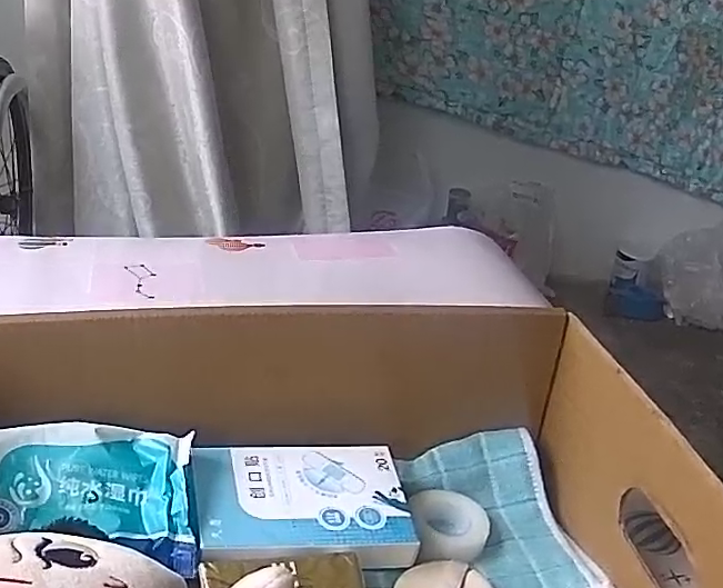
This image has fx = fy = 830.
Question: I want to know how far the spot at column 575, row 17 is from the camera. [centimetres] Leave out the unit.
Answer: 178.3

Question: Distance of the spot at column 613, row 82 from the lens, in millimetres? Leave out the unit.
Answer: 1875

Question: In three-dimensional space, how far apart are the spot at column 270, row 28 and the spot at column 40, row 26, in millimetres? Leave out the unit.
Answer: 422

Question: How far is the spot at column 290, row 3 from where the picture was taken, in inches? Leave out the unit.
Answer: 41.5

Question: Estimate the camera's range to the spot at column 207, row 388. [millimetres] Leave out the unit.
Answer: 445

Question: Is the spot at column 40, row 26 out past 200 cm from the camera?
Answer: No

